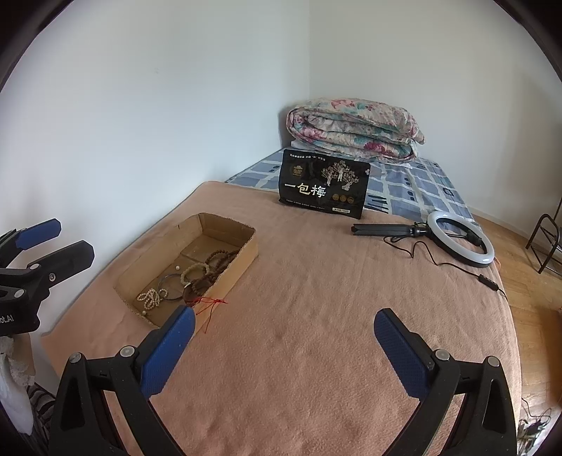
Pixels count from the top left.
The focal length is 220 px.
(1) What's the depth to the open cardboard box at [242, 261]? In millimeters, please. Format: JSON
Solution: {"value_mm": 388}
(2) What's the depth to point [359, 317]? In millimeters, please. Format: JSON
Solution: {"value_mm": 327}
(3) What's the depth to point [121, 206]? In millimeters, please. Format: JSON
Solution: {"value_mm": 442}
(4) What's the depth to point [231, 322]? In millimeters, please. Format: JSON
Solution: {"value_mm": 326}
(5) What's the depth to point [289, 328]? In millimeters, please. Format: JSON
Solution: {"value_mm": 318}
